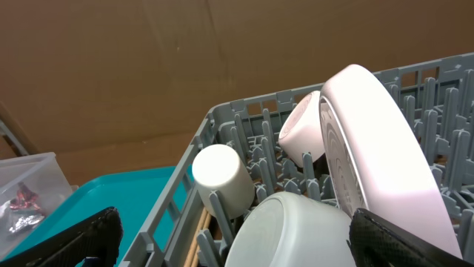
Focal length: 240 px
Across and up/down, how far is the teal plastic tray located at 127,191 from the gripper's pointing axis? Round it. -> Left 22 cm, down 24 cm.
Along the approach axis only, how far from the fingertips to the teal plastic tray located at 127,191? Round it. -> ~31 cm.
